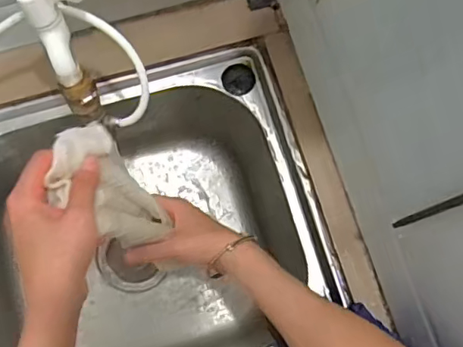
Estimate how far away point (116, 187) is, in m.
0.437
